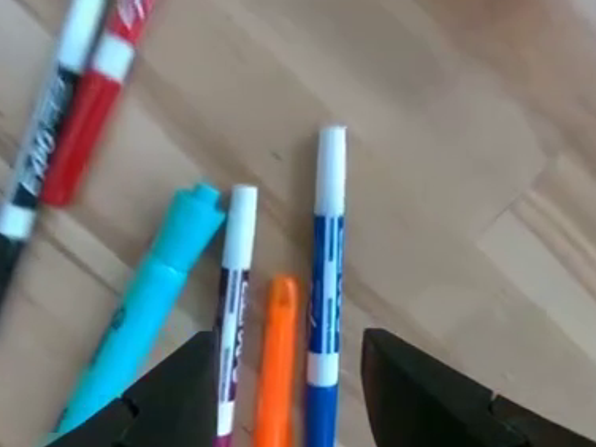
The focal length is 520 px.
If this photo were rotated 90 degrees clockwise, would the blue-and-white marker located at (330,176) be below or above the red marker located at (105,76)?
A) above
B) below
B) below
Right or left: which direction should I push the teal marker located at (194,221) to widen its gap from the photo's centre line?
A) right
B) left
B) left
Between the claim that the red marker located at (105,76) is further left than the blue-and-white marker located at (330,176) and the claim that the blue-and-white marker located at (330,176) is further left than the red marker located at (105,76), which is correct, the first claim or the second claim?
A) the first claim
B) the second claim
A) the first claim
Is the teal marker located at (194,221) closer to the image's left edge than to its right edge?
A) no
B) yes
B) yes
